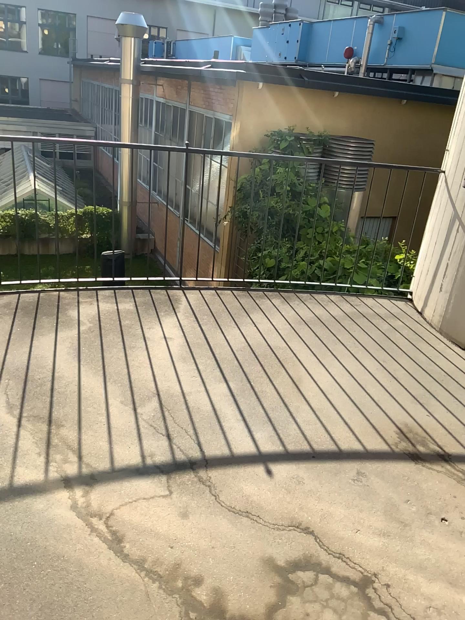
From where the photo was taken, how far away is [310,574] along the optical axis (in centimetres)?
173

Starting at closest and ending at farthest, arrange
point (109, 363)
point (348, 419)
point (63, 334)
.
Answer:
1. point (348, 419)
2. point (109, 363)
3. point (63, 334)

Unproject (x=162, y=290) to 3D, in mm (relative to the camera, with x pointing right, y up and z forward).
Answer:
(-535, 132, 3891)

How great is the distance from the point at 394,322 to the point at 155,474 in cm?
231

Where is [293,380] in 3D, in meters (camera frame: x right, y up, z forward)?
(0.33, -0.40, 2.88)

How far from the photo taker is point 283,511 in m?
1.98

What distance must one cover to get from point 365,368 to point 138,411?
1.41m

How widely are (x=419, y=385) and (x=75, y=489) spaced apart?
1969 millimetres

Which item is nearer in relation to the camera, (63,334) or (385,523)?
(385,523)

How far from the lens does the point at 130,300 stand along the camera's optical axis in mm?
3645

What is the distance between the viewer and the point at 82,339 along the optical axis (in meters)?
3.04

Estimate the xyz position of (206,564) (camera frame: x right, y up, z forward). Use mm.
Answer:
(-92, -853, 1725)

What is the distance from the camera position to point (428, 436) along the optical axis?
8.31ft

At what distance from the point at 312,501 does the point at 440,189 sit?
267cm

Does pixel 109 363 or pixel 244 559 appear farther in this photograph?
pixel 109 363

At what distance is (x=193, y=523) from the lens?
1877 millimetres

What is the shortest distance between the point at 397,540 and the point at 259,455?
642 millimetres

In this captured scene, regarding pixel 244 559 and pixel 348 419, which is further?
pixel 348 419

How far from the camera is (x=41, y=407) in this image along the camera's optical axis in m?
2.40

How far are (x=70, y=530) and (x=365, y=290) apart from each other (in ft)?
10.3

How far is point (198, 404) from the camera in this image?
2.56m

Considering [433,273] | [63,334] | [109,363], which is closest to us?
[109,363]

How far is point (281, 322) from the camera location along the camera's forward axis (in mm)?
3562
